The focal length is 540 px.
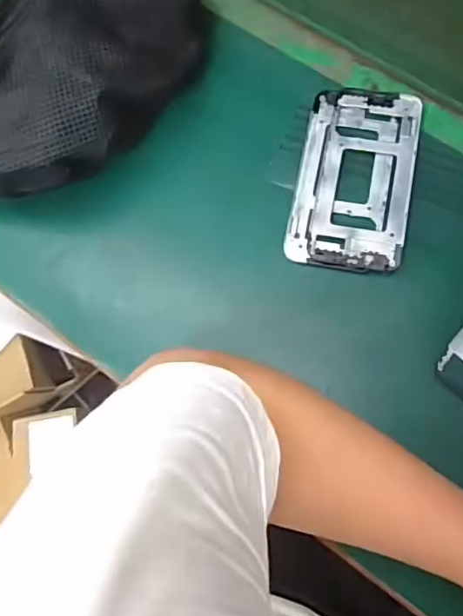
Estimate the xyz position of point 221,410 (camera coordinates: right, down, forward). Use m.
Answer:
(-0.003, 0.043, 0.244)

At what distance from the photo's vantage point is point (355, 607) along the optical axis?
1.726ft

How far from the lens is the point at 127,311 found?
17.67 inches

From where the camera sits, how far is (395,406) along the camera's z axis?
0.393 metres

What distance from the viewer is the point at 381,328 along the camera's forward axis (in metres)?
0.407

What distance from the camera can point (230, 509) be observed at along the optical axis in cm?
22.9

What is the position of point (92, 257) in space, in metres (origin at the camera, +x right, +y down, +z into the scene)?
(-0.109, -0.044, 0.456)

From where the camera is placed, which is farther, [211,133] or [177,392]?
[211,133]

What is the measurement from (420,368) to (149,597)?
0.285 m

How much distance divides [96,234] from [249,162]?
0.139m

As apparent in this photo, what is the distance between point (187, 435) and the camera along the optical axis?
0.217 m

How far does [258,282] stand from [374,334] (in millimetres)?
103

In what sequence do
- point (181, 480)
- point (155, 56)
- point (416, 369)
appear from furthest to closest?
point (155, 56), point (416, 369), point (181, 480)

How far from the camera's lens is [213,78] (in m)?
0.468

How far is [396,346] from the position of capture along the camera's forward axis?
1.312ft

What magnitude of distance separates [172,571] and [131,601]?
18 millimetres

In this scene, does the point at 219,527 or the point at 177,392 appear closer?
the point at 219,527

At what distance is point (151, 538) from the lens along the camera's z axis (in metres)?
0.173

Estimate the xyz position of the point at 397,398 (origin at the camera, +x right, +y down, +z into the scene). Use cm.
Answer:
(12.5, 6.6, 39.4)

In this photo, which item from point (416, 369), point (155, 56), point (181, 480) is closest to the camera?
point (181, 480)

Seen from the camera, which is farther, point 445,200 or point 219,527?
point 445,200

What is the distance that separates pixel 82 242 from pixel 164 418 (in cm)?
26.9

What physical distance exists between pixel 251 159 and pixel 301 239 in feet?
0.290
